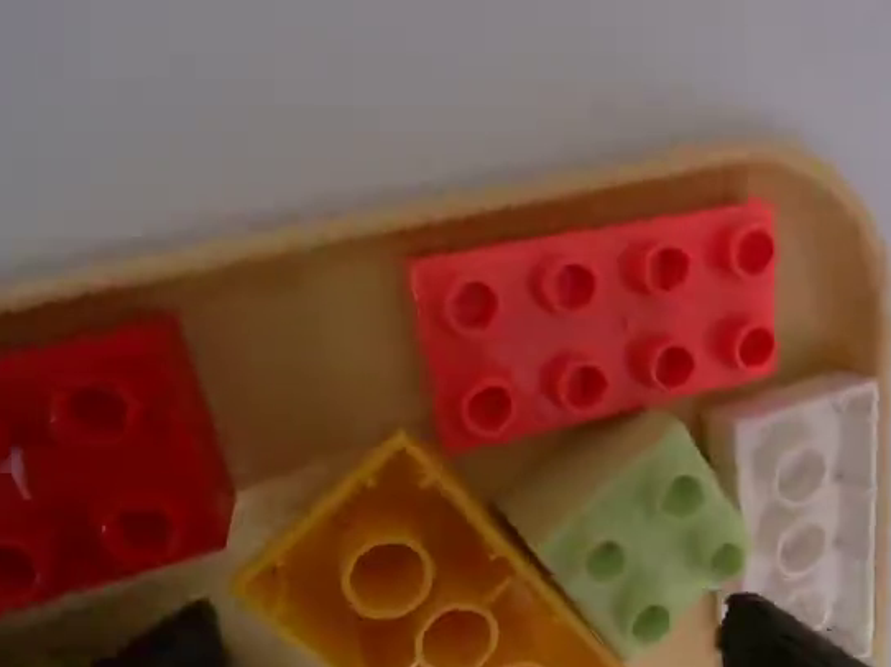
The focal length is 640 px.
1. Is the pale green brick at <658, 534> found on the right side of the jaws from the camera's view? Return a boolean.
True
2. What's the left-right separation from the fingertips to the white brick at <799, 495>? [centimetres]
6cm right.
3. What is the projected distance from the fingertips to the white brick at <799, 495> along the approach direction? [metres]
Around 0.03m.
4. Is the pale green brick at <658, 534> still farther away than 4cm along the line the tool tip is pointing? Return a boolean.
False
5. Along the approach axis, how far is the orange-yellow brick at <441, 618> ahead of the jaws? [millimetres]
Around 6mm.
